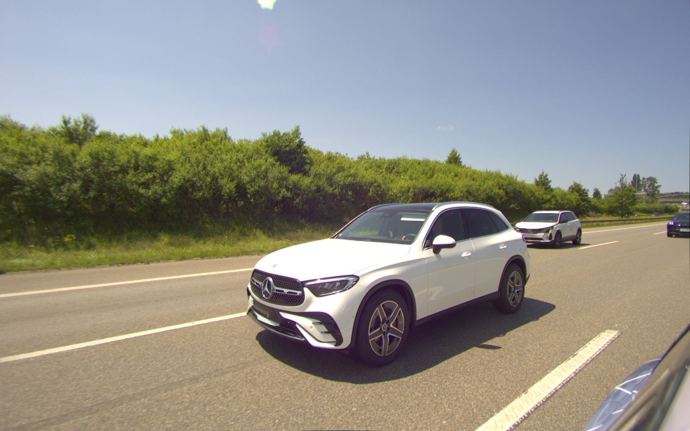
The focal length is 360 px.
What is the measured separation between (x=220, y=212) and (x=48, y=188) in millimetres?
8545

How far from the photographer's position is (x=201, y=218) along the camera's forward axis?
68.4ft

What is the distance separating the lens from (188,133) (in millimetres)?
24191

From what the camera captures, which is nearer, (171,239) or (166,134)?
(171,239)

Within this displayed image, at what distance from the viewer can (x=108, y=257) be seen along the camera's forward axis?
11137 mm

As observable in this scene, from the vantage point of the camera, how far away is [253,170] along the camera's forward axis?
2243 centimetres

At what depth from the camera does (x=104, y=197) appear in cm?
2017

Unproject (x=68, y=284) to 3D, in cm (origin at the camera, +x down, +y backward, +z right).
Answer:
(146, -734, -560)

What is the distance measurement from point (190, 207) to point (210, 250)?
7746 mm

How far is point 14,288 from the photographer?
6924 mm

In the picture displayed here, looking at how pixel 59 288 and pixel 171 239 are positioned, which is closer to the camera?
pixel 59 288

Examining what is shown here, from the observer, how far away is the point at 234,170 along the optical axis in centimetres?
2248

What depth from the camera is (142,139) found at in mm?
23288

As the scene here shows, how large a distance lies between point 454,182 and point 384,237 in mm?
35712

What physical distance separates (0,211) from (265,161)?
44.6 feet

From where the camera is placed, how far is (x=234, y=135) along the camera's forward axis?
26282 millimetres

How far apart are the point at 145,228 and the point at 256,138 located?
40.6 ft

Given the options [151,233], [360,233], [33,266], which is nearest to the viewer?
[360,233]

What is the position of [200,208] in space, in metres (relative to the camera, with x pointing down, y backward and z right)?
(-0.18, -22.04, -8.65)

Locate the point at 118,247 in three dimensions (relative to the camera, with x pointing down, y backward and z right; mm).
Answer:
(1362, -13948, -8667)

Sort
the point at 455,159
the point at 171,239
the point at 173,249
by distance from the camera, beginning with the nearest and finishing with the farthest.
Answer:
1. the point at 173,249
2. the point at 171,239
3. the point at 455,159

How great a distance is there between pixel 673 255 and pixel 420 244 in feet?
44.3

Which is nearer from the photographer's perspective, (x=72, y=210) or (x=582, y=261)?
(x=582, y=261)
